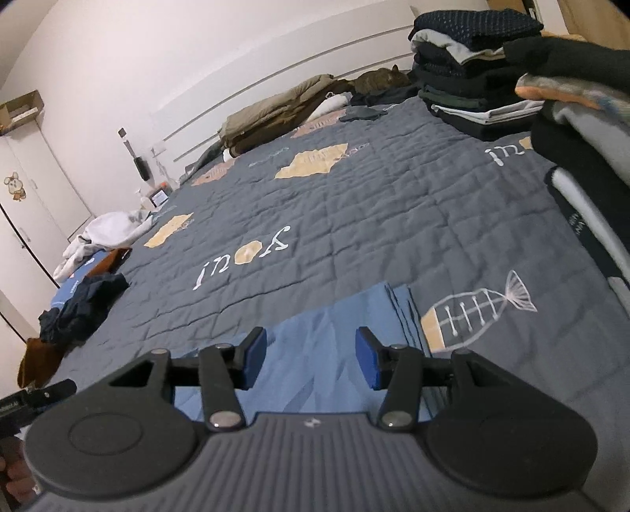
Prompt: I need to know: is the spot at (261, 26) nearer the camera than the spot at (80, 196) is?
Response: yes

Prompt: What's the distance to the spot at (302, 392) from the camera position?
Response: 24.3 centimeters

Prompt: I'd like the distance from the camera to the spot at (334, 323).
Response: 29.1 centimeters

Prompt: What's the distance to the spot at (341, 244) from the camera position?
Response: 40.7 centimeters

